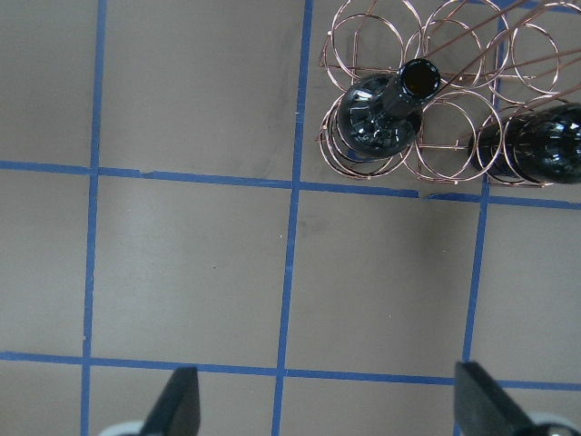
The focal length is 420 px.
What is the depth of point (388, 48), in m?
0.507
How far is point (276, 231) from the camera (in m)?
0.522
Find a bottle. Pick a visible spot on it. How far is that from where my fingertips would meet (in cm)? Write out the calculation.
Where the fingertips would meet: at (324, 373), depth ~ 16.0 cm
Bottle: at (379, 108), depth ~ 32.3 cm
Forward = object depth - fingertip depth = 32.3 - 16.0 = 16.3 cm
Right of the fingertips ~ 5.4 cm
Down from the fingertips ~ -14.2 cm
Straight-line distance = sqrt(forward**2 + right**2 + down**2) = sqrt(16.3**2 + 5.4**2 + (-14.2)**2) = 22.3 cm
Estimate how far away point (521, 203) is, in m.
0.529
